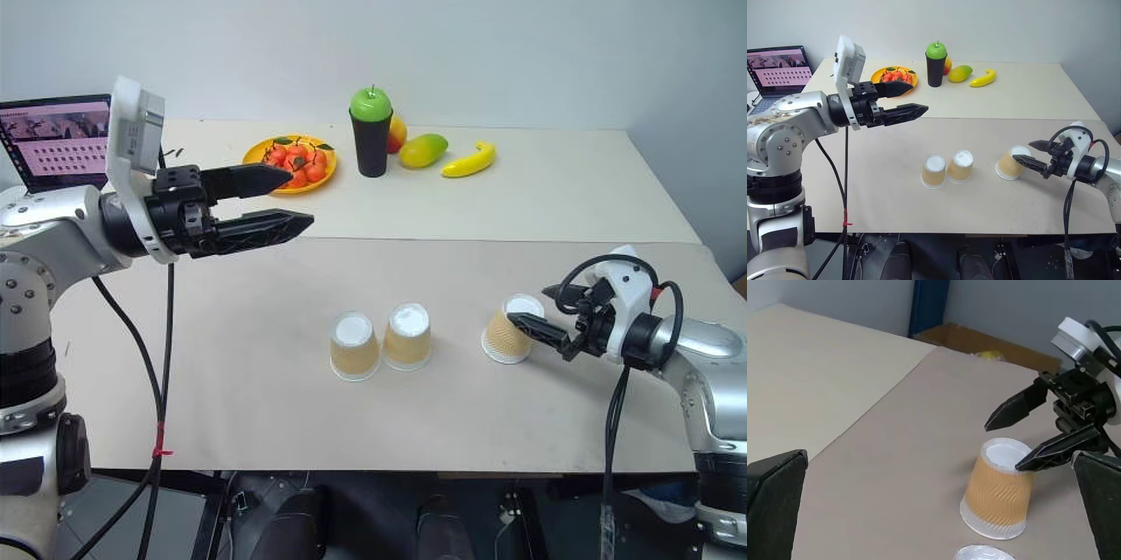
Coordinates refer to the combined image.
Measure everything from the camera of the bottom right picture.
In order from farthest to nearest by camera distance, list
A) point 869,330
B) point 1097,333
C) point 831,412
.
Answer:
point 869,330
point 831,412
point 1097,333

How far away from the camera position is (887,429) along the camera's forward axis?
53.2 centimetres

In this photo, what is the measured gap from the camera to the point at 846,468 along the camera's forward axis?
0.451 metres

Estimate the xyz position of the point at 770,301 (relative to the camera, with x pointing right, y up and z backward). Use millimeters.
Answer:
(-359, 260, -866)

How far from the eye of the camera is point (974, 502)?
39.5cm

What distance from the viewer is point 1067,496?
1.513 feet

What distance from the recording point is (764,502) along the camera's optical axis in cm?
7.2

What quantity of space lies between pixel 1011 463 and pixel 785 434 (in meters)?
0.280

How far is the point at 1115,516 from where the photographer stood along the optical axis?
0.086m

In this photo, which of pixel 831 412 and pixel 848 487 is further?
pixel 831 412

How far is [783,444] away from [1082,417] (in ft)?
1.087

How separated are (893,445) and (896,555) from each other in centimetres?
17.5

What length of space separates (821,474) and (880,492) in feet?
0.233

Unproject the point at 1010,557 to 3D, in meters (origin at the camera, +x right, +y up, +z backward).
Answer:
(0.050, -0.091, -0.266)

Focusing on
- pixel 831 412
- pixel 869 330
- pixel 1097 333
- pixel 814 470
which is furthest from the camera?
pixel 869 330

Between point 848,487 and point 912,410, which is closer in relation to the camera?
point 848,487

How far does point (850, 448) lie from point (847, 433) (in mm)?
34

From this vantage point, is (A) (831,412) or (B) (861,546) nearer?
(B) (861,546)

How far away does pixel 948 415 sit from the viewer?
1.937ft

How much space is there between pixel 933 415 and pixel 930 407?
0.066ft

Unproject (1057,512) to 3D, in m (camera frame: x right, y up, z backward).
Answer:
(0.131, -0.099, -0.435)

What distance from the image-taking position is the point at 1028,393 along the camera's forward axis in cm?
42.8

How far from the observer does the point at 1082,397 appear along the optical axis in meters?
0.382
